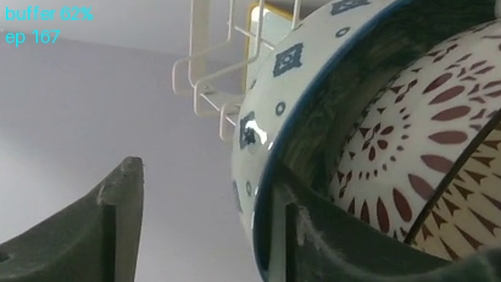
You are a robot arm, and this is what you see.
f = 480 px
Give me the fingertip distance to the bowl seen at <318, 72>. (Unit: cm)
5.1
